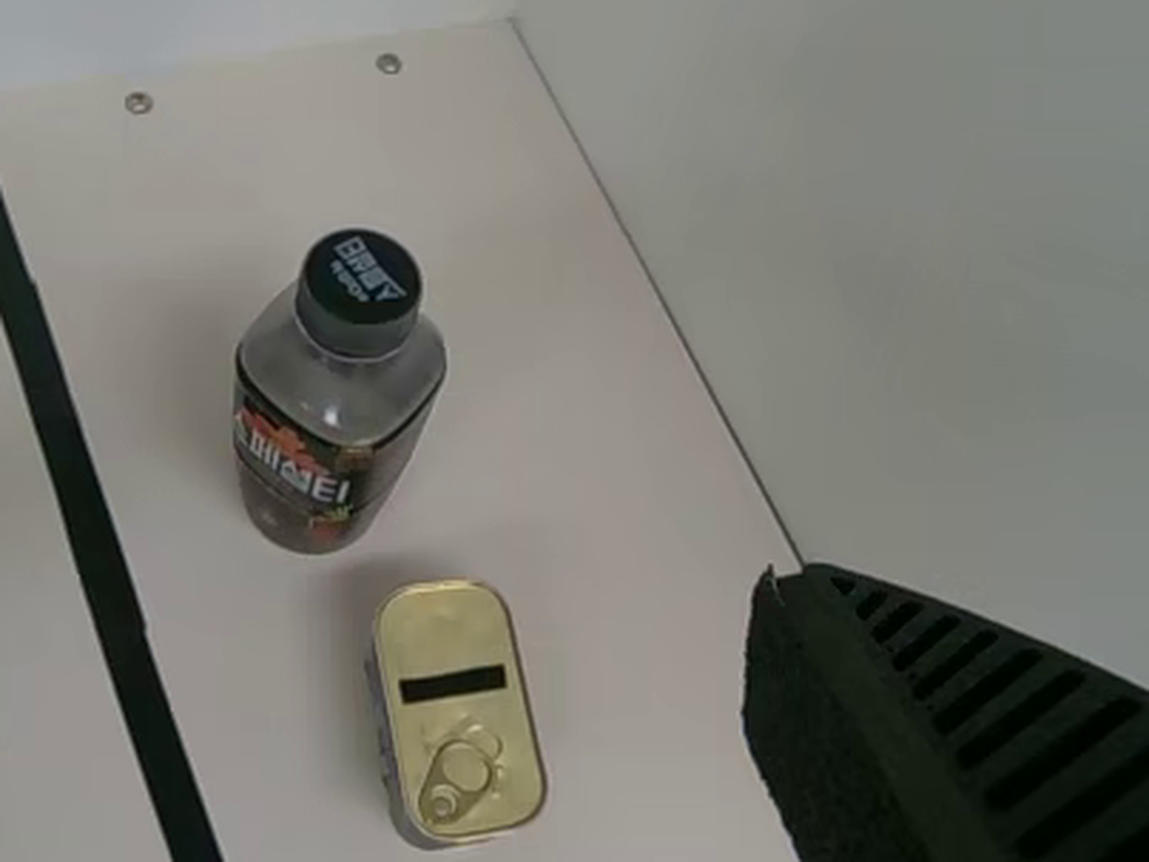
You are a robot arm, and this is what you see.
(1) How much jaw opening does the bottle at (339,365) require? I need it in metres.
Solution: Approximately 0.072 m.
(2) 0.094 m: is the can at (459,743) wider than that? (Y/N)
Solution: N.
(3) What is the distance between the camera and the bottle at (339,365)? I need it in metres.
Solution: Approximately 0.371 m.
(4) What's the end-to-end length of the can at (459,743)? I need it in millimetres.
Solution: Approximately 101 mm.
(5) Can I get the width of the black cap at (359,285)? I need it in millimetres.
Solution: Approximately 39 mm.
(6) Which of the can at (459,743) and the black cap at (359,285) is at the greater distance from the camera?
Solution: The can.
